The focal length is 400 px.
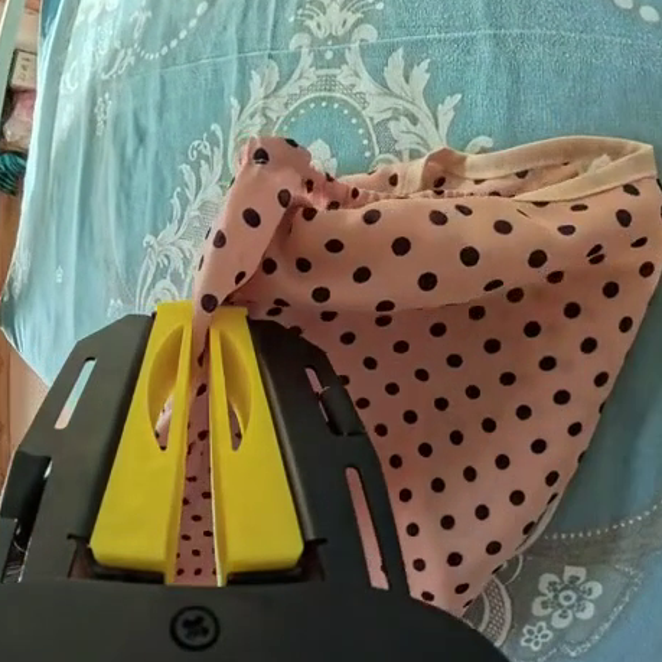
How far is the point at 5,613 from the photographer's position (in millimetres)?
35

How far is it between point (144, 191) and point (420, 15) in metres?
0.36

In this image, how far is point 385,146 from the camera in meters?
0.28

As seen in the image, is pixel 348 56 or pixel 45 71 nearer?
pixel 348 56

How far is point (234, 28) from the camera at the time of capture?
345 mm

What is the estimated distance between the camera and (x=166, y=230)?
419 millimetres

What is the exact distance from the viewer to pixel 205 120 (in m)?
0.38

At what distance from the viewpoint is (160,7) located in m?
0.40

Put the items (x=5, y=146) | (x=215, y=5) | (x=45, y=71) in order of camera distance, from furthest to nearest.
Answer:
(x=5, y=146), (x=45, y=71), (x=215, y=5)

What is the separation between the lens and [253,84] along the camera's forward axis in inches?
13.42

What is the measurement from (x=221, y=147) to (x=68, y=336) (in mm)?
422

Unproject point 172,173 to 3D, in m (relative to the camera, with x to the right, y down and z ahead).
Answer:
(-0.171, -0.180, 0.409)

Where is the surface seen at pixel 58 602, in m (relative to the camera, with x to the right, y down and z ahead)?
(-0.034, 0.039, 0.039)

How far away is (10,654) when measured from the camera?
0.03m

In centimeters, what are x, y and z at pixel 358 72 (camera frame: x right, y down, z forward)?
(3.4, -20.0, 28.7)

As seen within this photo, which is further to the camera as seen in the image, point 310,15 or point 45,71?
point 45,71

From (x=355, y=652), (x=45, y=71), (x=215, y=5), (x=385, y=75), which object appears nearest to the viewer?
(x=355, y=652)

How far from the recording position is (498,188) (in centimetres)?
22.6

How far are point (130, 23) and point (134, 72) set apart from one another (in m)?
0.10

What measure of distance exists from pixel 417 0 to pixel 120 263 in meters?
0.45

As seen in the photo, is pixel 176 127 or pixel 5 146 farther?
pixel 5 146

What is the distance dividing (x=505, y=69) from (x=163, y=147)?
369 millimetres

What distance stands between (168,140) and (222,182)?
116mm
